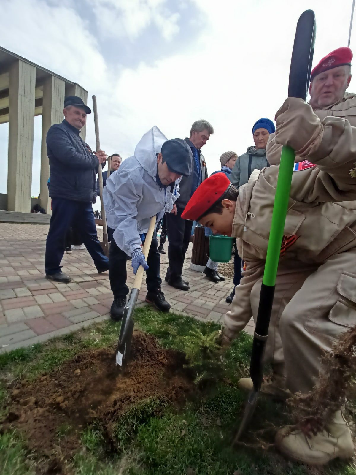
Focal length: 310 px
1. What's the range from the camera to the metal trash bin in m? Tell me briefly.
Approximately 4.25 meters.
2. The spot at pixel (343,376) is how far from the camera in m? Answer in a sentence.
I'd estimate 1.18 meters.
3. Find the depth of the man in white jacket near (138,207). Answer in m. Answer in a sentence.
Its depth is about 2.38 meters.
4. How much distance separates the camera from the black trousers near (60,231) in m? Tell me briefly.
Depth: 3.04 meters.
